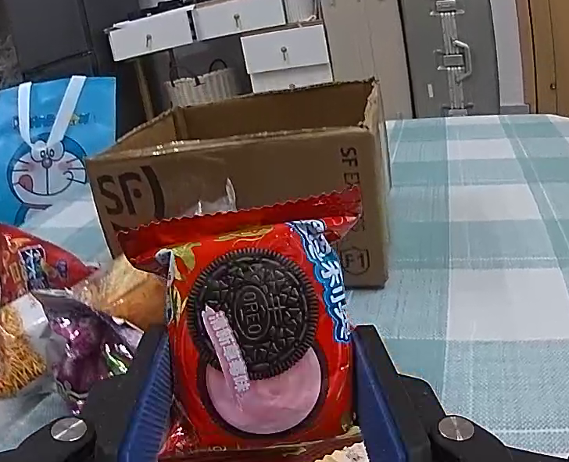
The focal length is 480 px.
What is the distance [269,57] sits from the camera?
74.10 inches

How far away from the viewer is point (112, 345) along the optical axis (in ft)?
0.603

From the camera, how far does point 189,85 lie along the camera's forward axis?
1.995 meters

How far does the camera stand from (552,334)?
0.228 metres

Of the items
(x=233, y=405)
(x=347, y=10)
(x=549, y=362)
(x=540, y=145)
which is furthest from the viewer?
(x=347, y=10)

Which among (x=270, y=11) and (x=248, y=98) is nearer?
(x=248, y=98)

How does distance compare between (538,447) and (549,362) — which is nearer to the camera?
(538,447)

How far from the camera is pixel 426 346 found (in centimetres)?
24.4

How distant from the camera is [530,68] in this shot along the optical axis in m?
2.043

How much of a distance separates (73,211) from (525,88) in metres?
2.224

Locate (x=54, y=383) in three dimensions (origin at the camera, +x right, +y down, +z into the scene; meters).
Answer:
(-0.137, 0.093, 0.255)

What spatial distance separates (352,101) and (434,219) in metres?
0.121

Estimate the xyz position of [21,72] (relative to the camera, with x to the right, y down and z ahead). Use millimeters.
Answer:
(-1410, -854, 2205)

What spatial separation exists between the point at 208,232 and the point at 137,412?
52 millimetres

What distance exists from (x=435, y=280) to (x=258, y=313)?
0.710ft

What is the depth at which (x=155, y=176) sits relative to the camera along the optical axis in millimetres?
303

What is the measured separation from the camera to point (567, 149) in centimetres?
46.8

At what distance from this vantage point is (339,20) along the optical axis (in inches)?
68.44

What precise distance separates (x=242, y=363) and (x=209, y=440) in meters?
0.022

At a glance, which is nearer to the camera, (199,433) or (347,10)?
(199,433)

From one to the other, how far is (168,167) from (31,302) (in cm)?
12.1

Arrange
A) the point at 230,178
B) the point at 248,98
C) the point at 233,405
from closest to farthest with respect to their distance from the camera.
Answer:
the point at 233,405
the point at 230,178
the point at 248,98

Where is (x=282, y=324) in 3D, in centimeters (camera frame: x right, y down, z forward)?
(0.0, 2.1, 10.9)
